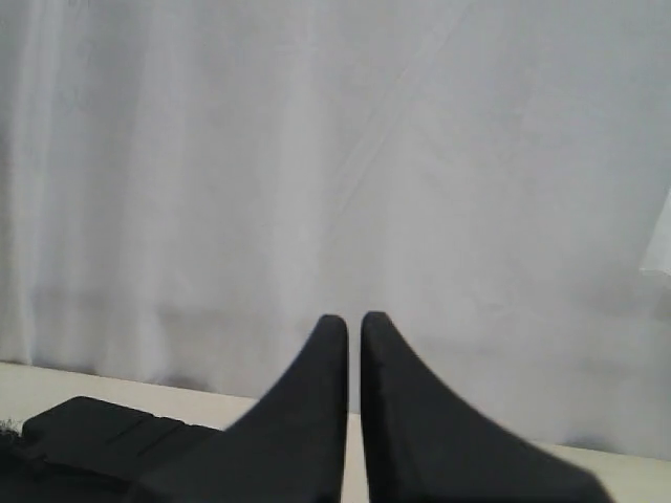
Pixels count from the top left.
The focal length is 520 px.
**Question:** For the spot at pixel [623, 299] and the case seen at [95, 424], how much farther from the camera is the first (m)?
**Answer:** 0.165 m

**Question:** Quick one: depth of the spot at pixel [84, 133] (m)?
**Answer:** 0.750 m

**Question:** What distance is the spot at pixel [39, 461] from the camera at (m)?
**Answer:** 0.449 m

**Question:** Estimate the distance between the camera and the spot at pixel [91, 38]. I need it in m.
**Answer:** 0.732 m

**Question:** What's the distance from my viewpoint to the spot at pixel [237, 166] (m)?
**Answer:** 0.728 m

